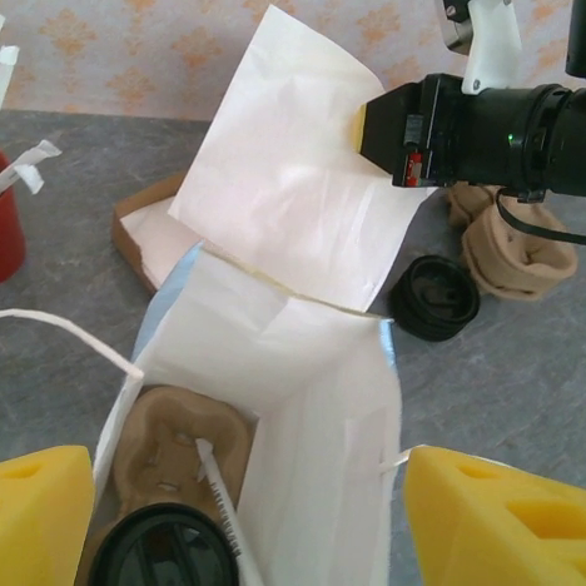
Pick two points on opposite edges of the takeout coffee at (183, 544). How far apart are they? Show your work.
Physical size ~ 7.6 cm
Edges: (102, 544), (229, 544)
Size in pixels = 229 - 102 = 127 px
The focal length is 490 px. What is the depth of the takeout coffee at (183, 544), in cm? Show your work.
Depth = focal length * physical size / size in pixels = 490 * 7.6 / 127 = 29.3 cm
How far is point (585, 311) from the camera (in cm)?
68.0
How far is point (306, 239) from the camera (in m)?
0.409
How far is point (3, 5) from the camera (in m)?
0.497
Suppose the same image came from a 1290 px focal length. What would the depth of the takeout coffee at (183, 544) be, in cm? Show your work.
Depth = focal length * physical size / size in pixels = 1290 * 7.6 / 127 = 77.2 cm
